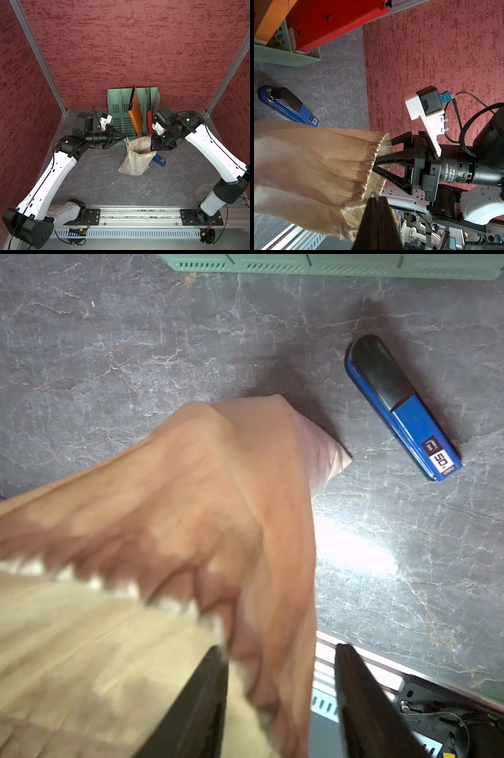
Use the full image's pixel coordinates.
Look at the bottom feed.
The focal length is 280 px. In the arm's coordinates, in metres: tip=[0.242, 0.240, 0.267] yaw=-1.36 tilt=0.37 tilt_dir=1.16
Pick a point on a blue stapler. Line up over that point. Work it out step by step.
Blue stapler: at (402, 406)
Going straight down, the gripper lands at: (307, 587)
Offset right in the image ≈ 0.049 m
Offset up in the image ≈ 0.086 m
Image right, in the arm's axes = (cos(yaw), sin(yaw)) = (cos(-1.36), sin(-1.36)) = (0.209, -0.978)
Image up, in the arm's axes = (-sin(yaw), cos(yaw)) = (0.978, 0.209)
Move = offset right * image right + offset up * image up = 0.049 * (0.209, -0.978) + 0.086 * (0.978, 0.209) = (0.094, -0.030) m
Goal = tip + move = (0.242, 0.240) + (0.094, -0.030) = (0.336, 0.210) m
Distance to move = sqrt(0.094^2 + (-0.030)^2) = 0.099 m
Lined up before the move (within 0.02 m)? 0.099 >= 0.02, so no
